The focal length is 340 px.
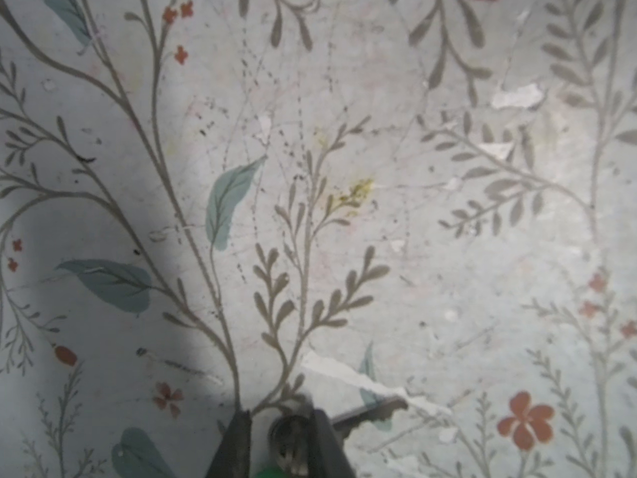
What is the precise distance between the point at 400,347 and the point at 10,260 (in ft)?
0.412

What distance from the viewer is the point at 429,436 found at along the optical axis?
0.099m

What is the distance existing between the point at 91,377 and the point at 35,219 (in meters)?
0.051

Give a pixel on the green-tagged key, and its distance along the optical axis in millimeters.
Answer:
[287, 444], 101 millimeters

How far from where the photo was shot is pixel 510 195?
0.291ft

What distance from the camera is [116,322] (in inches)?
3.94

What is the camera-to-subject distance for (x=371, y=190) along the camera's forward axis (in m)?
0.090

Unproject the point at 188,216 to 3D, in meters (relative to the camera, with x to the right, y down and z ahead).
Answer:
(-0.038, -0.006, 0.094)

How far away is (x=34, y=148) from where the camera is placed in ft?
0.307

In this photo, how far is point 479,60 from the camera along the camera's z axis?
8.5 cm

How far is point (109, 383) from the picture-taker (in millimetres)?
103

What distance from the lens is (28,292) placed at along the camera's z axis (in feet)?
0.330

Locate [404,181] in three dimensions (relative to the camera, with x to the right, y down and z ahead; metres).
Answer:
(0.021, -0.014, 0.090)

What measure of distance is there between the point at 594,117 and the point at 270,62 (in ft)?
0.252

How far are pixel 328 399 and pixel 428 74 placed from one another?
8.5 centimetres
